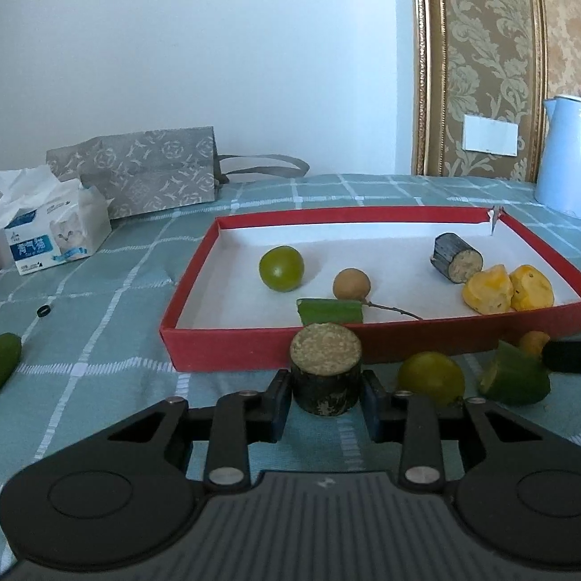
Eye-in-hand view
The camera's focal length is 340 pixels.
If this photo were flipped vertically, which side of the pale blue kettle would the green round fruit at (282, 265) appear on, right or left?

left

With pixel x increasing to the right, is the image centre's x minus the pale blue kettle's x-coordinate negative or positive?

negative

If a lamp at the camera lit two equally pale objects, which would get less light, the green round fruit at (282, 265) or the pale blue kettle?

the pale blue kettle

